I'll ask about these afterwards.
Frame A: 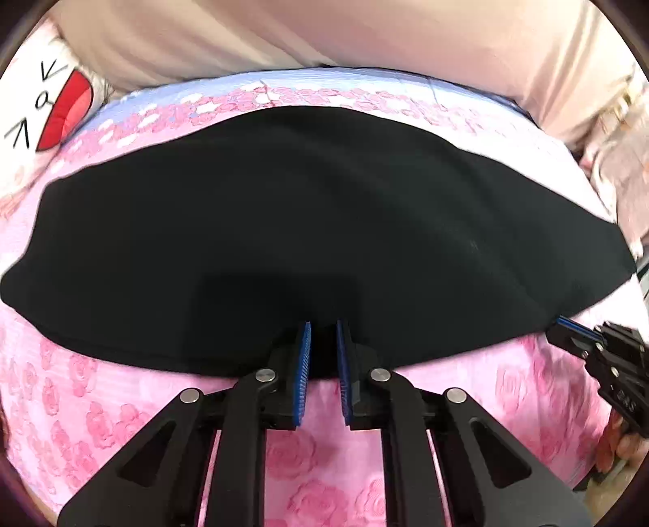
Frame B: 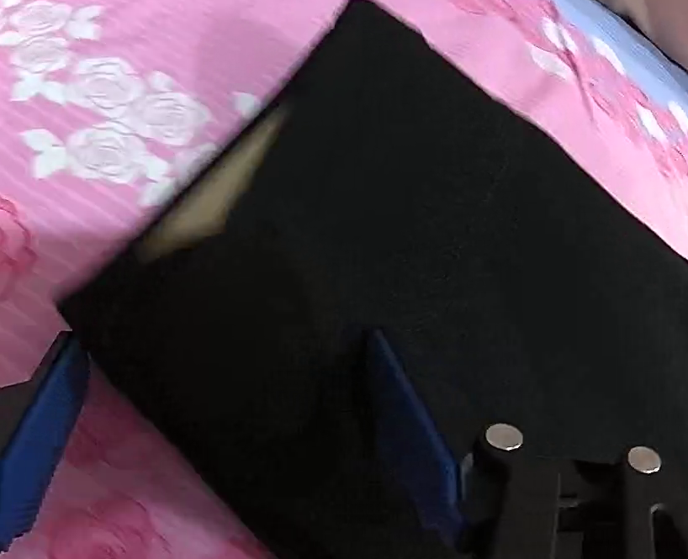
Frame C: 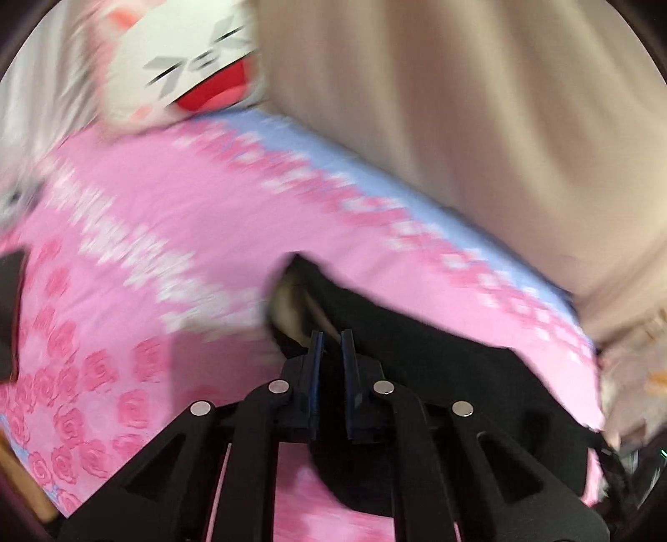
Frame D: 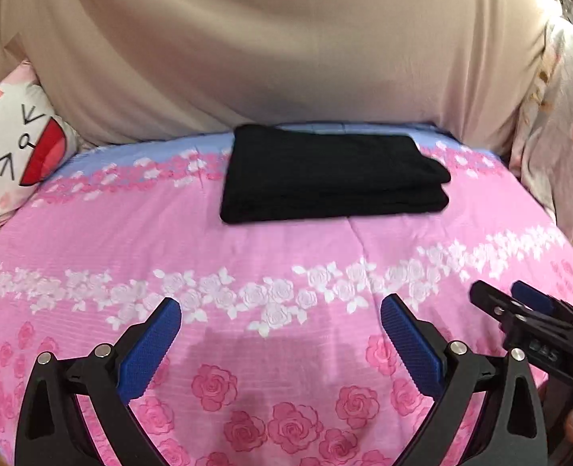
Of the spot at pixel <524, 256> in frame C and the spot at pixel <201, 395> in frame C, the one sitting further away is the spot at pixel <524, 256> in frame C.
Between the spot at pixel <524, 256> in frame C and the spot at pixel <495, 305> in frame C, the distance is 204 mm.
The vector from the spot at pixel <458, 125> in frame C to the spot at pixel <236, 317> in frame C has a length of 439 mm.
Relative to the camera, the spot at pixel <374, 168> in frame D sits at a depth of 310 mm.
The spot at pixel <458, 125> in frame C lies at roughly 348 mm from the camera.
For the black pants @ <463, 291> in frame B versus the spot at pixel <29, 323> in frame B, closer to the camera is the spot at pixel <29, 323> in frame B.
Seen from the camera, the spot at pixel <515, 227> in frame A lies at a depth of 191 mm.
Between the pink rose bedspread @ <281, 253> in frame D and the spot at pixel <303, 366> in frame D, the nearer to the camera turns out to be the spot at pixel <303, 366> in frame D.
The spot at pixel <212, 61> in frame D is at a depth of 365 mm.
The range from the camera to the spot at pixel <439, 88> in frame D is 442 mm.
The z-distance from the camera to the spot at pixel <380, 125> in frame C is 430 mm.
